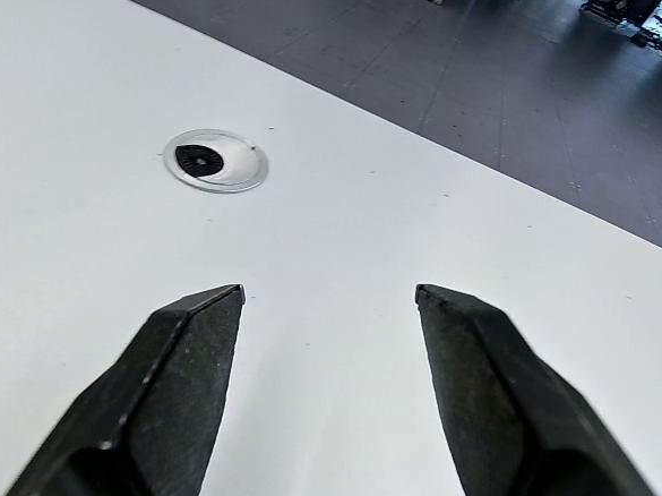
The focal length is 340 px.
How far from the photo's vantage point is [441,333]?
0.261 feet

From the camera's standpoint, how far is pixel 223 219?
19.1cm

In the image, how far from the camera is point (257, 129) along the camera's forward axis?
0.253 metres

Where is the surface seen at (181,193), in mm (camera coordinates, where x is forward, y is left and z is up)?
(196, 84, 30)

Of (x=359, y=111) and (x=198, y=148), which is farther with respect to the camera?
(x=359, y=111)

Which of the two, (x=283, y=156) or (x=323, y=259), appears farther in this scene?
(x=283, y=156)

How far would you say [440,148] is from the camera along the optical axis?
0.301 metres

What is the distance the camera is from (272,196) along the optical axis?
0.696ft

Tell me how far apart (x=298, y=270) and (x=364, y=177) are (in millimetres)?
101

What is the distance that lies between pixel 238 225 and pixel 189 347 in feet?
0.431

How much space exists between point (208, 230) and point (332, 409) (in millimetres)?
111

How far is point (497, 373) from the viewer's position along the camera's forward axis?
0.057 meters

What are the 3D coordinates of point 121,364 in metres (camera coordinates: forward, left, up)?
(0.059, 0.036, -0.020)

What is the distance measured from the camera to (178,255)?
6.67 inches

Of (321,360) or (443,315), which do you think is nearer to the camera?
(443,315)

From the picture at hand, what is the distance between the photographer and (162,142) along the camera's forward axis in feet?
0.718

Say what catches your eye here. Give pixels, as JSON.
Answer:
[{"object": "round cable grommet", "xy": [214, 160]}]

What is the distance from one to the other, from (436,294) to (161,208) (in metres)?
0.157
